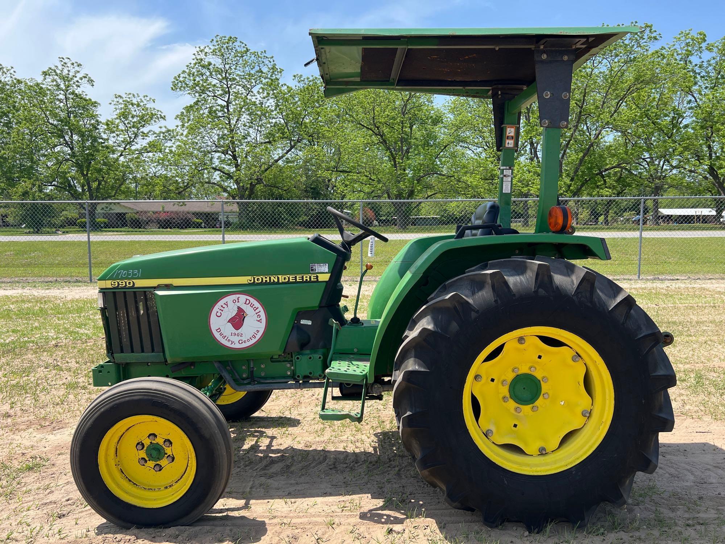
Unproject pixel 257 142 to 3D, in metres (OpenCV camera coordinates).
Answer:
(-5.73, -7.09, 27.88)

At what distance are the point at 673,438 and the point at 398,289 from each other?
2297 millimetres

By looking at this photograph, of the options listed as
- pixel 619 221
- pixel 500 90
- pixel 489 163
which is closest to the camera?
pixel 500 90

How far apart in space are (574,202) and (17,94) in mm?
32254

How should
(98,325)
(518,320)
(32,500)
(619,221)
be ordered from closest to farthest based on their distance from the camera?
(518,320) < (32,500) < (98,325) < (619,221)

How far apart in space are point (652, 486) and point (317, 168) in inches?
1045

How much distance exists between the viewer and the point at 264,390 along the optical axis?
2.98 m

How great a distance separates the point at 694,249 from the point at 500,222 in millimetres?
12964

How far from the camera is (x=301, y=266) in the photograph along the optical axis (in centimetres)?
286

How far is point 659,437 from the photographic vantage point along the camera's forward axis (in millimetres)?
3438

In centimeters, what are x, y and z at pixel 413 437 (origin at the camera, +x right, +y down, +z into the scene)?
(22, 73, 225)

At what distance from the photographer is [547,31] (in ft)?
7.61

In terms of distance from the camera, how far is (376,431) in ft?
11.9

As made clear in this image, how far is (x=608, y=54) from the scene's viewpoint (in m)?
21.5

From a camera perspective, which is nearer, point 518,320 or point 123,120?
point 518,320

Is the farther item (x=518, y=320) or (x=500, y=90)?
(x=500, y=90)

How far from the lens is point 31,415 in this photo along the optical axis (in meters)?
3.88

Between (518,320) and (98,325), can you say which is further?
(98,325)

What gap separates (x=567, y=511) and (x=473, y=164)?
2394 cm

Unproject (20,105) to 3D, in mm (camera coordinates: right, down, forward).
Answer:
(-19668, -9568, 29312)

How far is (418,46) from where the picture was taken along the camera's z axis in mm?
2430

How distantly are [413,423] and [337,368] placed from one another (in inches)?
26.6

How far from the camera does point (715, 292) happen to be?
8883 mm
